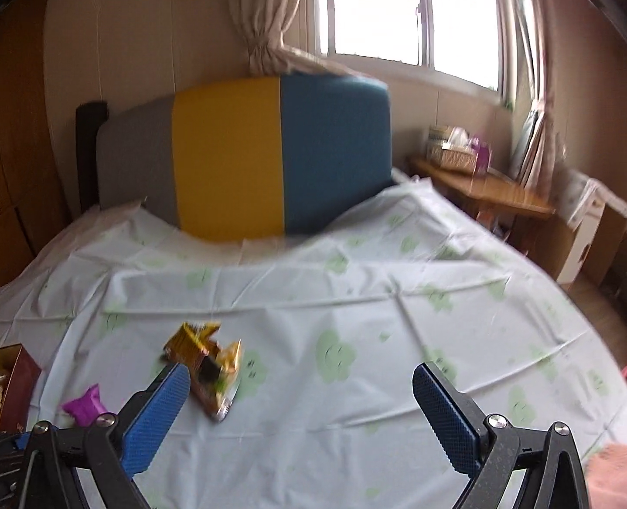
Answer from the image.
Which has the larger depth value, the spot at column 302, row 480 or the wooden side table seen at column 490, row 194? The wooden side table seen at column 490, row 194.
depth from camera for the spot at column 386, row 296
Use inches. 14.6 in.
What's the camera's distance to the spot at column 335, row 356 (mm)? 285 mm.
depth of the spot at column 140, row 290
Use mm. 363 mm.
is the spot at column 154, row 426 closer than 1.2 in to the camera No.
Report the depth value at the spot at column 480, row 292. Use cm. 37.8 cm.
